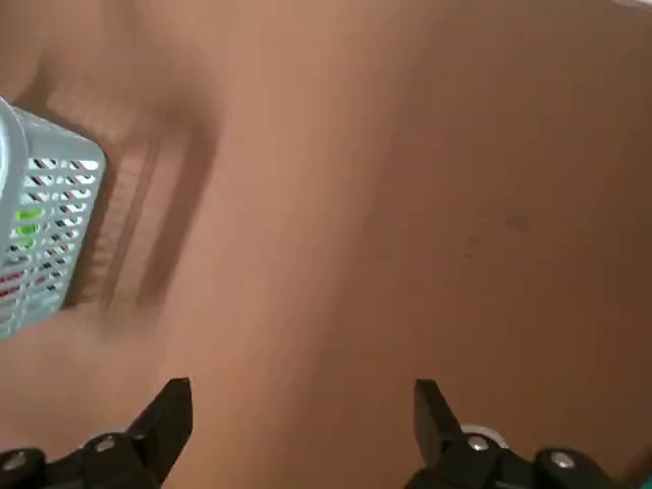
measured fingertip distance to the basket at (46, 234): 17.5 in.
